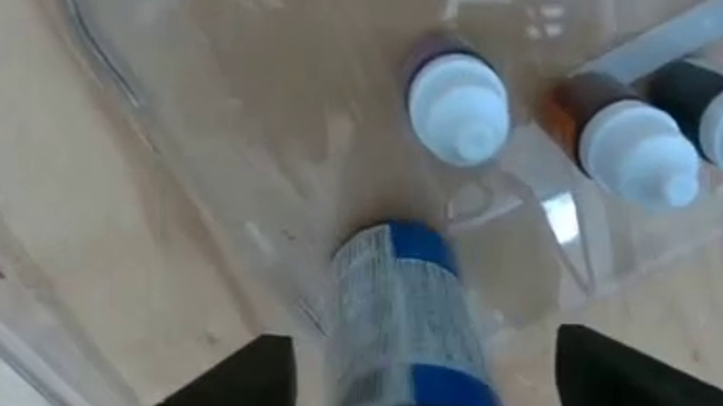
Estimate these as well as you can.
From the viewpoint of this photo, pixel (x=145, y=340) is 17.3 centimeters away.
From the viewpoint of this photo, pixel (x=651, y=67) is 14.4 centimeters away.
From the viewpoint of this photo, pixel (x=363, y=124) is 14.9 centimeters away.
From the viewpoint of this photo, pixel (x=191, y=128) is 14.9 centimeters away.
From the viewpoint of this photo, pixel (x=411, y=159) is 15.3 centimeters away.
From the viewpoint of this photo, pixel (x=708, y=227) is 16.2 centimeters away.
